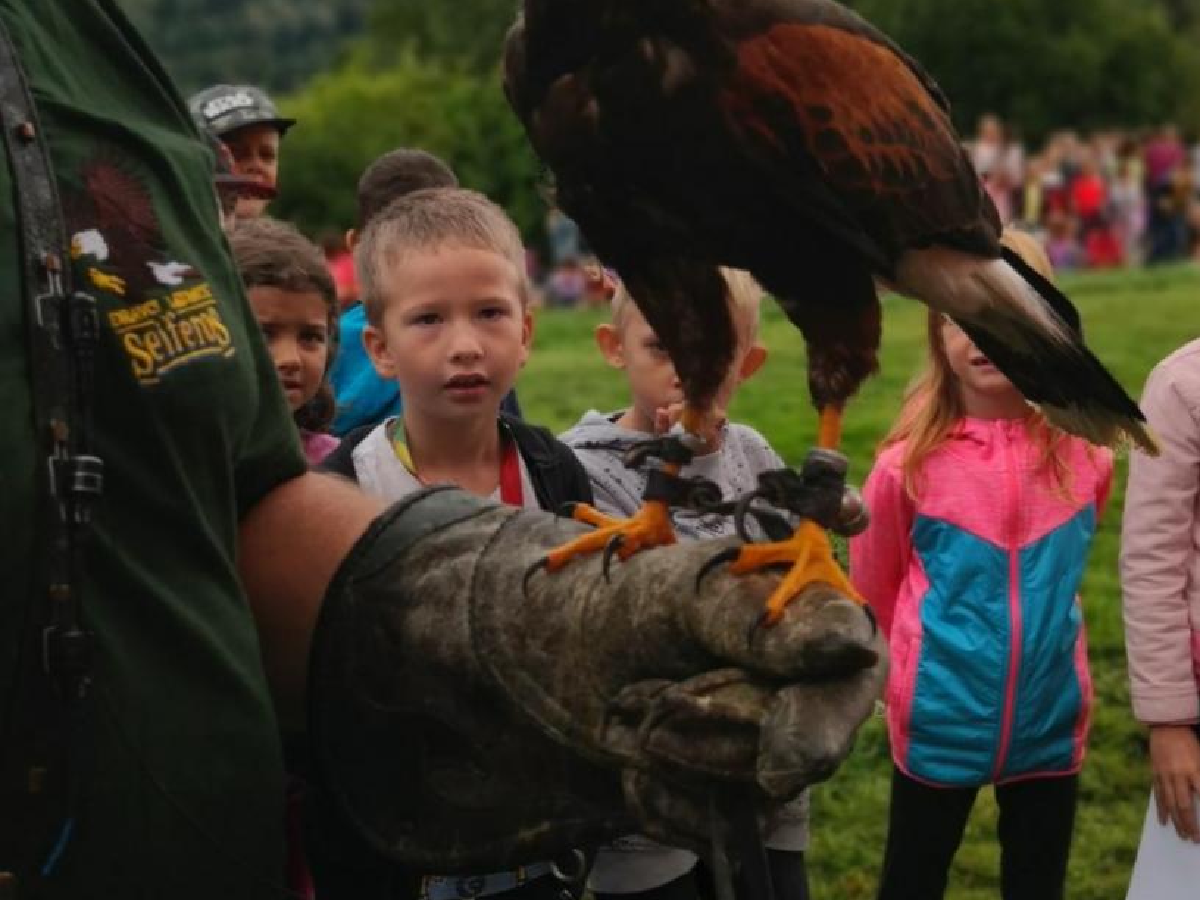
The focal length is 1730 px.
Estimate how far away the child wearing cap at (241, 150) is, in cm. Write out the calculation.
Opposite edges: (241, 84), (241, 217)
Real size ≈ 32.4 cm
Apparent size = 217 - 84 = 133 px
Distance = focal length * real size / apparent size = 1730 * 32.4 / 133 = 421.4 cm
